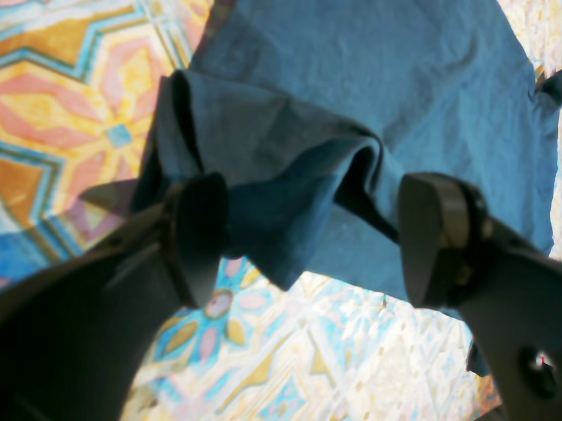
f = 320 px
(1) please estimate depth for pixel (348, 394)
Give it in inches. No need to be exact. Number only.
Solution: 9
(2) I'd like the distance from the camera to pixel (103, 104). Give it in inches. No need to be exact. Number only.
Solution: 5
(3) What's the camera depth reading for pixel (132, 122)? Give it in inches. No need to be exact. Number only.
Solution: 5
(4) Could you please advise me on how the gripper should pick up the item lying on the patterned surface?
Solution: Pinch a raised fold or an edge of the fabric gently between the fingers, then lift it slowly so it doesn't slip or snag.
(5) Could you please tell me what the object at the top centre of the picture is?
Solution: It is a piece of dark blue-grey fabric, partly folded over itself.
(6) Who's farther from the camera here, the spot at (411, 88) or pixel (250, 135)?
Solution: spot at (411, 88)
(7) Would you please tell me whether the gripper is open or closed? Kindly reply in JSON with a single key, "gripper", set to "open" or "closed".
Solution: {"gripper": "open"}
